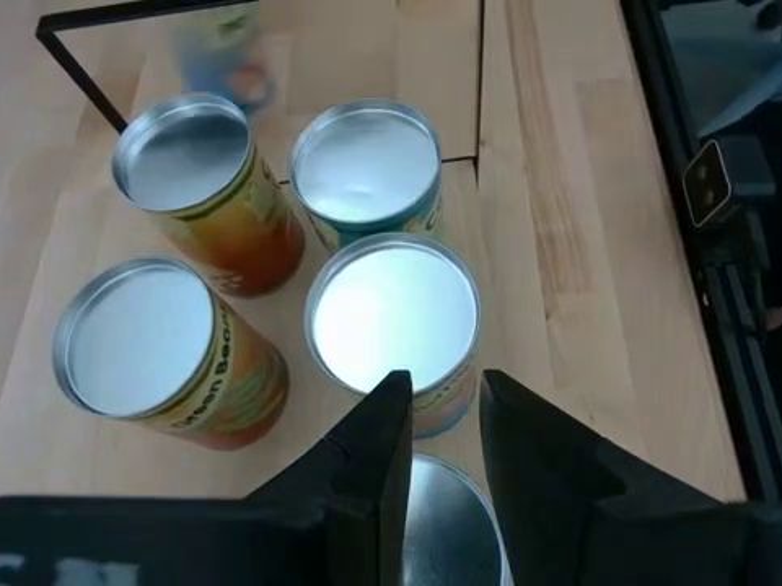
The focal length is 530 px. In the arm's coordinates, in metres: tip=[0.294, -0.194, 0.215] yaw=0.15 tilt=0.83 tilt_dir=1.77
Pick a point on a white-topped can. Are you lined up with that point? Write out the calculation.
White-topped can: pixel (395, 295)
Where the gripper would land if lowered straight down: (435, 505)
Gap right in the image ≈ -0.014 m
Gap up in the image ≈ 0.064 m
Image right, in the arm's axes = (cos(yaw), sin(yaw)) = (cos(0.15), sin(0.15)) = (0.989, 0.149)
Image up, in the arm's axes = (-sin(yaw), cos(yaw)) = (-0.149, 0.989)
Move = gap right * image right + gap up * image up = -0.014 * (0.989, 0.149) + 0.064 * (-0.149, 0.989) = (-0.023, 0.061) m
Goal = tip + move = (0.294, -0.194) + (-0.023, 0.061) = (0.271, -0.133) m
Length of the move = sqrt((-0.023)^2 + 0.061^2) = 0.065 m
Lined up (within 0.02 m)? 0.065 >= 0.02, so no
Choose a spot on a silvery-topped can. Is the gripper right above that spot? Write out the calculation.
Silvery-topped can: pixel (365, 153)
Where the gripper would land if lowered straight down: (435, 505)
Gap right in the image ≈ -0.026 m
Gap up in the image ≈ 0.133 m
Image right, in the arm's axes = (cos(yaw), sin(yaw)) = (cos(0.15), sin(0.15)) = (0.989, 0.149)
Image up, in the arm's axes = (-sin(yaw), cos(yaw)) = (-0.149, 0.989)
Move = gap right * image right + gap up * image up = -0.026 * (0.989, 0.149) + 0.133 * (-0.149, 0.989) = (-0.046, 0.128) m
Goal = tip + move = (0.294, -0.194) + (-0.046, 0.128) = (0.248, -0.066) m
Length of the move = sqrt((-0.046)^2 + 0.128^2) = 0.136 m
Lined up (within 0.02 m)? 0.136 >= 0.02, so no
